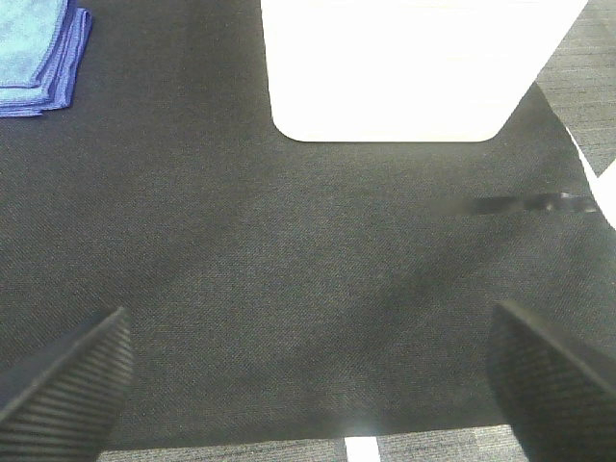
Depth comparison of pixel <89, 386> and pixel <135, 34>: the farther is pixel <135, 34>.
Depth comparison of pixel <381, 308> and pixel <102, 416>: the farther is pixel <381, 308>.
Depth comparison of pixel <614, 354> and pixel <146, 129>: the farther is pixel <146, 129>.
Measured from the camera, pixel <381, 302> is 361 mm away.
